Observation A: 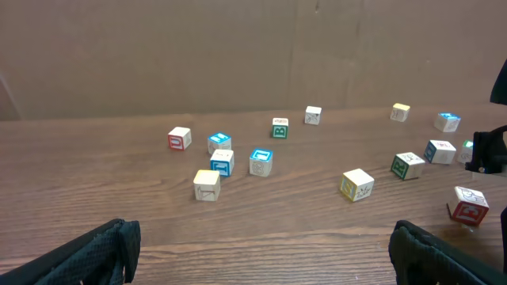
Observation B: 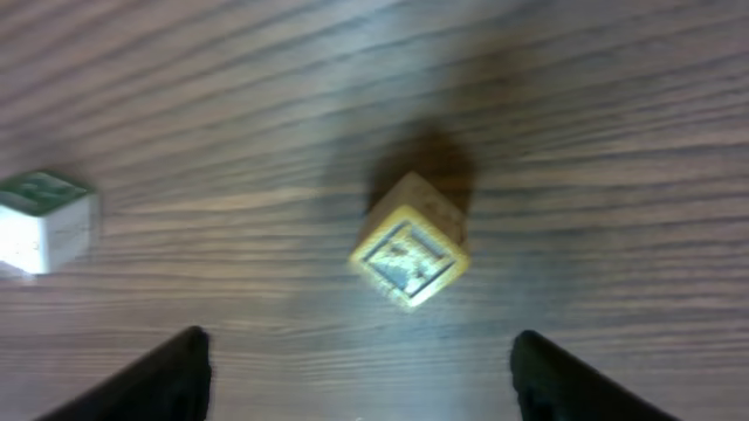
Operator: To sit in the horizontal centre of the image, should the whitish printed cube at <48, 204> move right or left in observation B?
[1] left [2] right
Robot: 2
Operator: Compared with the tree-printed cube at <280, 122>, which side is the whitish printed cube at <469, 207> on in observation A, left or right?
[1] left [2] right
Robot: 2
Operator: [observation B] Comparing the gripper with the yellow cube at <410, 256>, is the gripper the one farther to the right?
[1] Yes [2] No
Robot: 2
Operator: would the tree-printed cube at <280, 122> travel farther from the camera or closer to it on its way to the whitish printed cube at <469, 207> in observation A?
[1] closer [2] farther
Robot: 1
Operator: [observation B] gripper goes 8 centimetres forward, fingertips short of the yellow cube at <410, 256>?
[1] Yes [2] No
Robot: 2
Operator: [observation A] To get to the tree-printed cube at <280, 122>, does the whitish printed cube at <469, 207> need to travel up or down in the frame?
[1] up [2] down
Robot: 1
